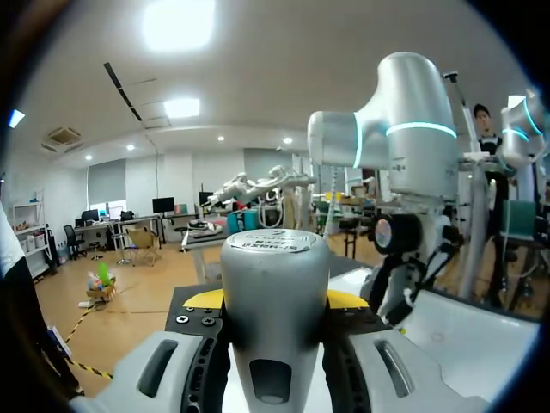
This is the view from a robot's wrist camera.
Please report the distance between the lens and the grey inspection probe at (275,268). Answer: 6.5 centimeters.
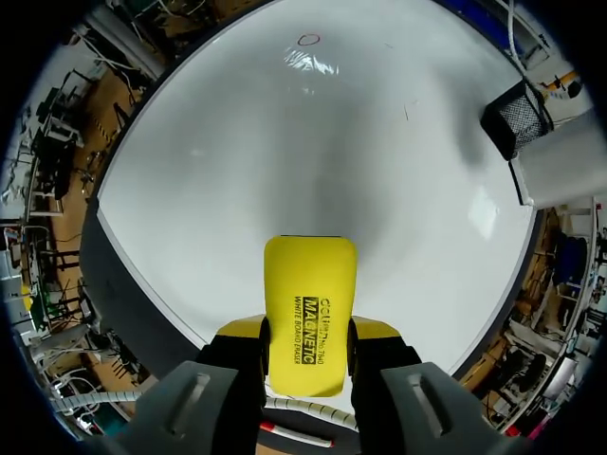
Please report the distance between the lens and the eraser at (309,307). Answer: 9.3 centimeters.
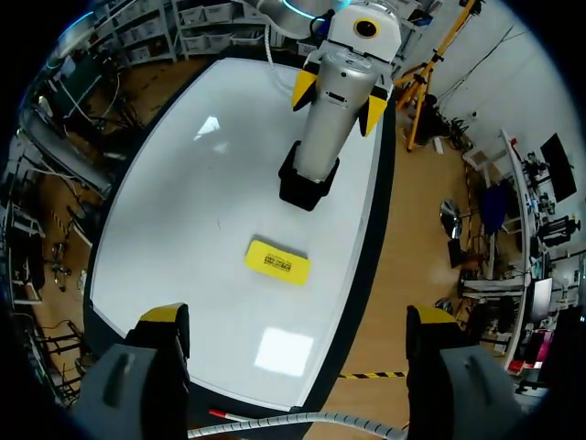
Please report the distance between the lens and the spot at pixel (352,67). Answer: 10.6 centimeters.
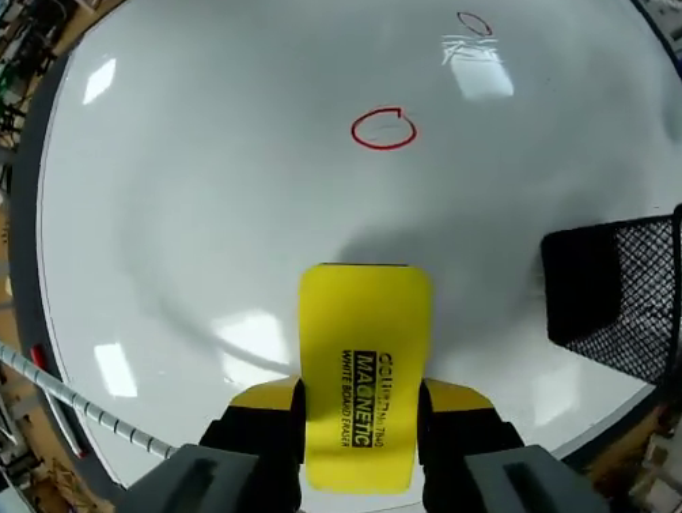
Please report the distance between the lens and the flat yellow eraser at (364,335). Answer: 9.6 centimeters.
